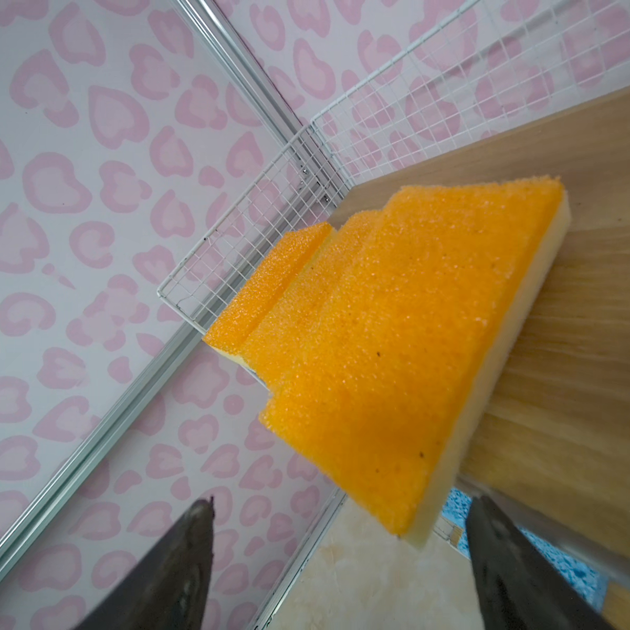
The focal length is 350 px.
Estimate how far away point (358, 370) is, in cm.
12.6
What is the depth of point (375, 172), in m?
0.554
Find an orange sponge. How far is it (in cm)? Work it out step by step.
Location: (290, 254)
Edge pixels: (220, 351), (310, 226)
Apparent span = sqrt((310 - 220)**2 + (351 - 226)**2) = 154 px
Physical span ~ 11.4 cm
Distance from the camera = focal length * physical span / apparent span = 350 * 11.4 / 154 = 25.9 cm
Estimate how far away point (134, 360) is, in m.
0.526
